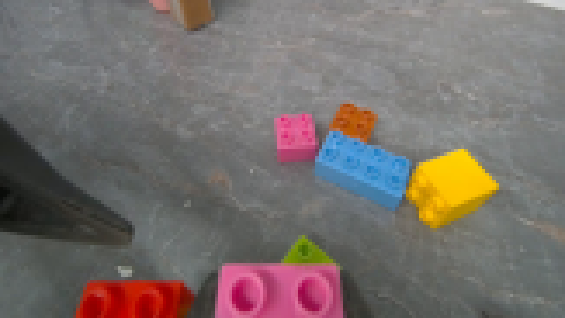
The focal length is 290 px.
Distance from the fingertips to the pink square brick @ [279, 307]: 28 mm.
